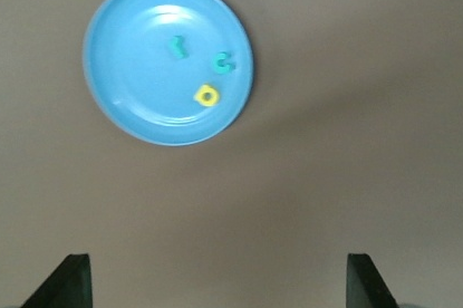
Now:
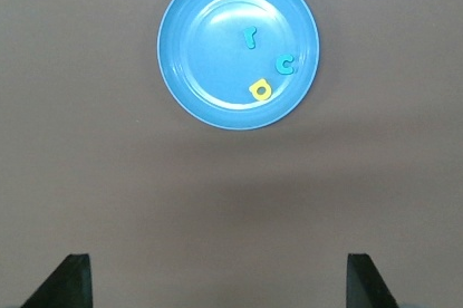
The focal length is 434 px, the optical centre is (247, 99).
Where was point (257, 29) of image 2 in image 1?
[181, 37]
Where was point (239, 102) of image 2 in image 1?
[189, 114]
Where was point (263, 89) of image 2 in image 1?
[209, 94]
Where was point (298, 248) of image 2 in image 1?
[297, 233]
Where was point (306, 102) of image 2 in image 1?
[256, 93]
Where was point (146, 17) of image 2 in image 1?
[72, 58]
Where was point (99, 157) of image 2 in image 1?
[81, 202]
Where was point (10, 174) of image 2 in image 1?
[10, 239]
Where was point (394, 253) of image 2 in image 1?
[393, 213]
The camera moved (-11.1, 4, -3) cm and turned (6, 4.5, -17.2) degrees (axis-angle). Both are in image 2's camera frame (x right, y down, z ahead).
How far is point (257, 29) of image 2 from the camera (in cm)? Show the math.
In image 1: (181, 37)
Lens distortion: small
Without the rotation = (181, 37) rotated by (-6, -4.5, 17.2) degrees = (162, 60)
Disparity in x = 162 - 257 = -95 px
Pixels from centre = 162 - 247 = -85 px
Depth = (focal length * move right - pixels from centre * move ahead) / disparity = (434 * (-11.1) - (-85) * (-3)) / (-95) = (-4817.4 - 255) / (-95) = -5072.4 / (-95) = 53.4 cm
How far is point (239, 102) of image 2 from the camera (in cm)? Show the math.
In image 1: (189, 114)
Lens distortion: small
Without the rotation = (189, 114) rotated by (-6, -4.5, 17.2) degrees = (145, 136)
Disparity in x = 145 - 239 = -94 px
Pixels from centre = 145 - 247 = -102 px
Depth = (focal length * move right - pixels from centre * move ahead) / disparity = (434 * (-11.1) - (-102) * (-3)) / (-94) = (-4817.4 - 306) / (-94) = -5123.4 / (-94) = 54.5 cm
